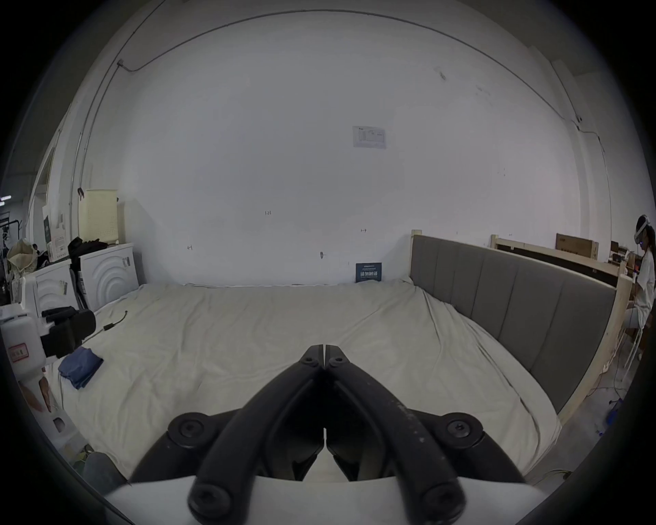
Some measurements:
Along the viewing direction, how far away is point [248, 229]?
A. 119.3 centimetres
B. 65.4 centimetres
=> A
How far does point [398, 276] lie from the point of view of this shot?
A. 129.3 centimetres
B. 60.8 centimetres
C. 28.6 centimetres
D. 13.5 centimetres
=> A
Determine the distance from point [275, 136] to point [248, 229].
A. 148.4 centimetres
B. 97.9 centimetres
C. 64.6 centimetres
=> C
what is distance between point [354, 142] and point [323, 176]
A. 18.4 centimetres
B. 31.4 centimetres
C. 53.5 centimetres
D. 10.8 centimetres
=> B
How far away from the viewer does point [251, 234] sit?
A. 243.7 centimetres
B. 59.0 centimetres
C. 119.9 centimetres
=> C
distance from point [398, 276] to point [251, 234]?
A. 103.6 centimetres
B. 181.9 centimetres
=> A
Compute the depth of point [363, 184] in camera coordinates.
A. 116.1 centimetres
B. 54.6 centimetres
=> A
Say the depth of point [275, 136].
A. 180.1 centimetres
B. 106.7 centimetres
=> B
